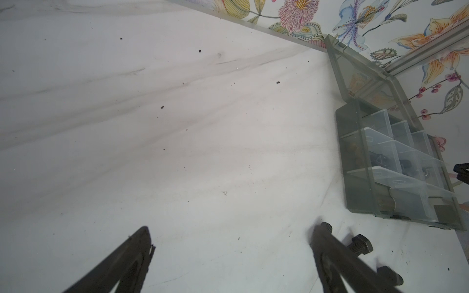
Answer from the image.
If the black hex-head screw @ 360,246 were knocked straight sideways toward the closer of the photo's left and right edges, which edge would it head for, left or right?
right
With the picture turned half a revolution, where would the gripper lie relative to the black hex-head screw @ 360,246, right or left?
right
